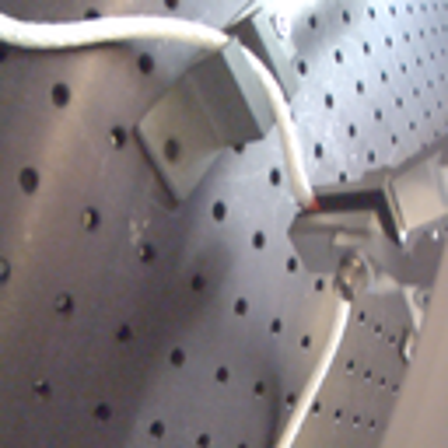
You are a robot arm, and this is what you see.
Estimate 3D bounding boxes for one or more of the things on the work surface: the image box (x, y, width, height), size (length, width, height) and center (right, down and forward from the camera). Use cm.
gray metal bracket: [136, 38, 137, 162], [3.5, 2.8, 2.8], [-0.7, -2.7, 13.1] cm

